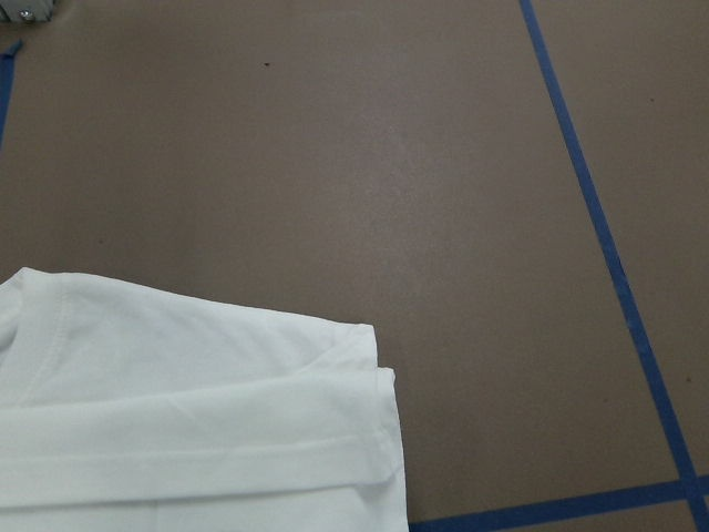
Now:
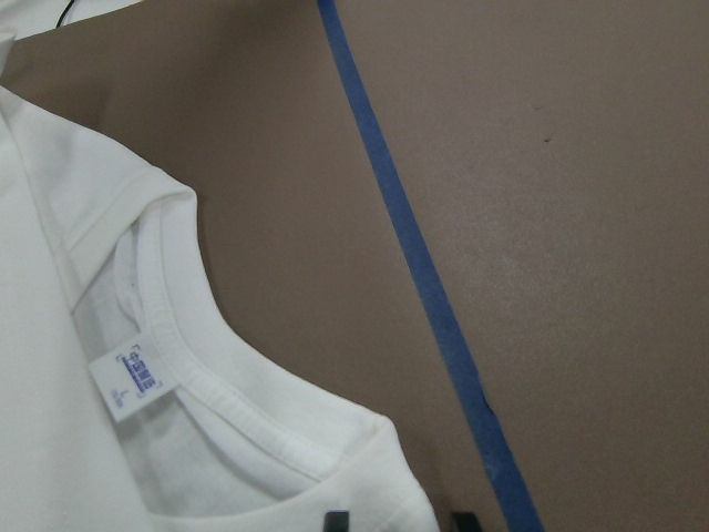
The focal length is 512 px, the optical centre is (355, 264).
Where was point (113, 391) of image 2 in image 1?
out of view
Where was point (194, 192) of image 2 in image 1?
out of view
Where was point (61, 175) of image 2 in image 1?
out of view
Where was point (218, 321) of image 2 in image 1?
out of view
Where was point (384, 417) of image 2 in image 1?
out of view
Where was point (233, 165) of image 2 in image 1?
out of view
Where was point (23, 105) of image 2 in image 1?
out of view
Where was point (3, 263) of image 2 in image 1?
out of view
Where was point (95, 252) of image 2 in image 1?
out of view
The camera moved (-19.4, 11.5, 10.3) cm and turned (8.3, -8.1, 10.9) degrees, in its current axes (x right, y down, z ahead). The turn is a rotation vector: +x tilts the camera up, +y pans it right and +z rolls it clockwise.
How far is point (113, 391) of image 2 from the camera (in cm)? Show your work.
In image 1: out of view, so can't triangulate
Depth by eye ≈ 19.5 cm
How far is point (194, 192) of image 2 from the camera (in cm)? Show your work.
In image 1: out of view, so can't triangulate
Depth by eye ≈ 24.8 cm
